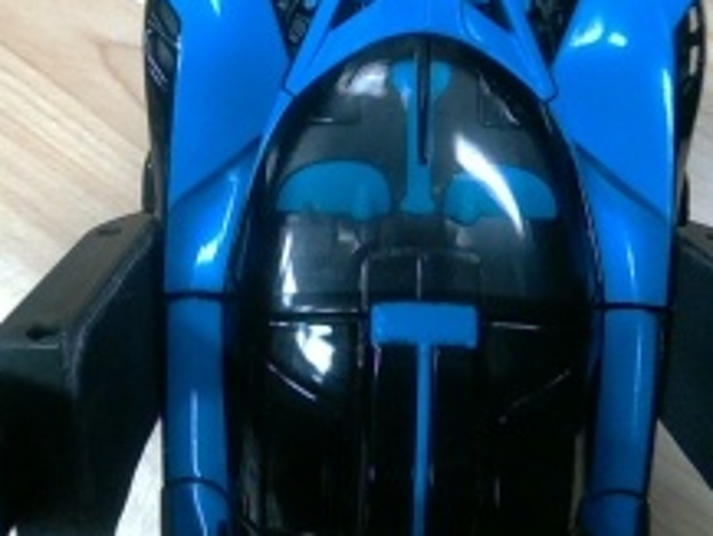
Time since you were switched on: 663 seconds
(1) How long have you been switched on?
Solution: 663 seconds
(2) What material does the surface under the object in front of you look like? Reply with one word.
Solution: Wood
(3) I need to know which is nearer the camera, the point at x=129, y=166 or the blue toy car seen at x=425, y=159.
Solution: The blue toy car seen at x=425, y=159.
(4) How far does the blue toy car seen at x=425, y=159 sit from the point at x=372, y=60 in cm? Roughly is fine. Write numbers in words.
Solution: One centimetre.
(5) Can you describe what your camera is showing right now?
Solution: I see a close-up from above of a shiny blue and black toy car, with dark gripper fingers on either side of it and a pale wood-grain surface beneath.
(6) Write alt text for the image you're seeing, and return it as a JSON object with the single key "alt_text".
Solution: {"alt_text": "Top-down close-up of a glossy toy vehicle between two dark gripper fingers"}
